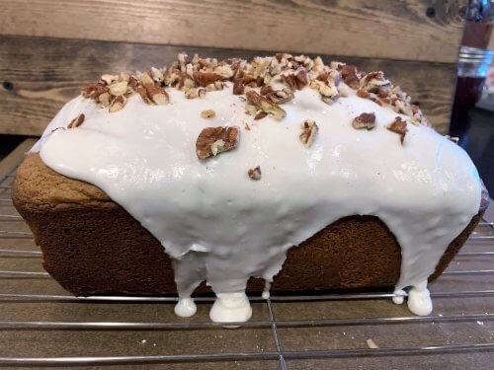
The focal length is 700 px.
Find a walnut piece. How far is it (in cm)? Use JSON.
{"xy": [216, 140], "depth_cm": 31.8}
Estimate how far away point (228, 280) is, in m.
0.344
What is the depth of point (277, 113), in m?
0.335
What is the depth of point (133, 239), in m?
0.331
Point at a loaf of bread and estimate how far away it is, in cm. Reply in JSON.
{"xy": [245, 185], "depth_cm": 31.6}
